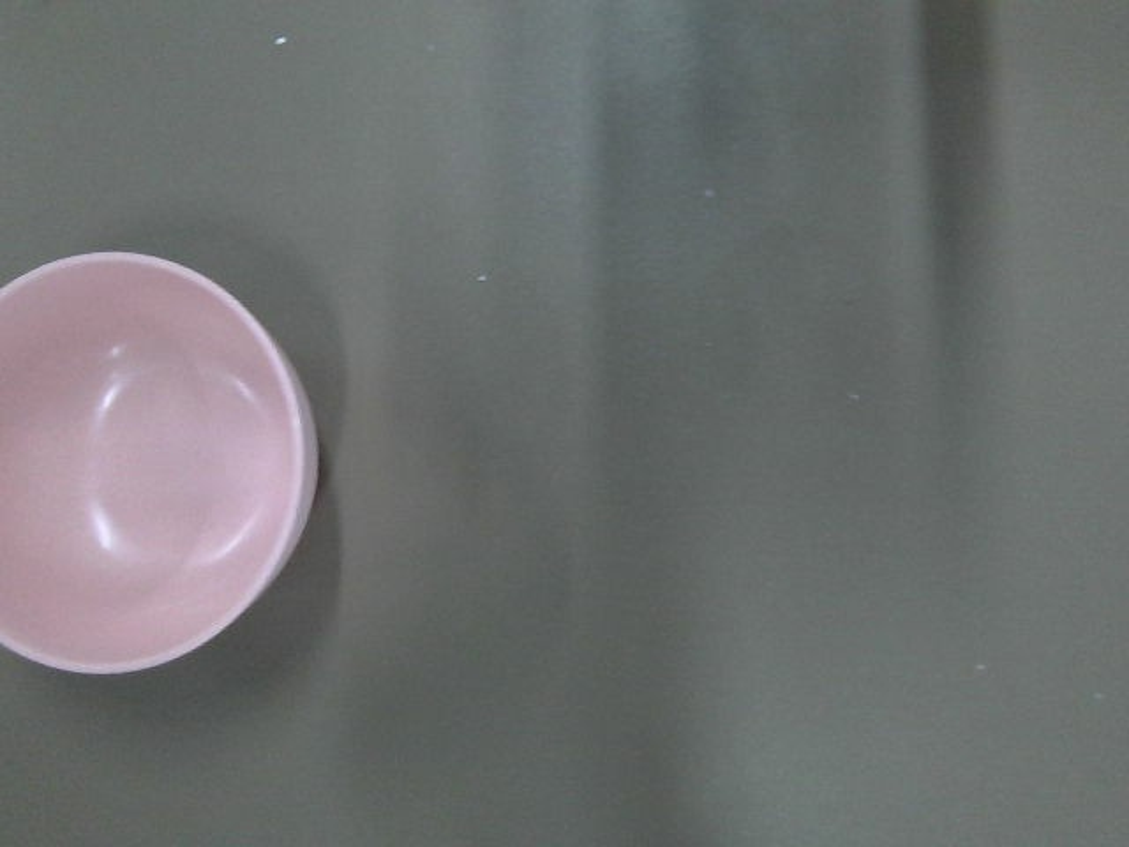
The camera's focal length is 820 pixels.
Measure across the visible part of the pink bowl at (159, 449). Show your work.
Real span ~ 13.4 cm
Edge pixels: (157, 260), (157, 664)
Apparent span = 664 - 260 = 404 px
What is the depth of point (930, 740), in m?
0.281
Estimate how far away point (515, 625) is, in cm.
29.8
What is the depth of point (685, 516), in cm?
29.5
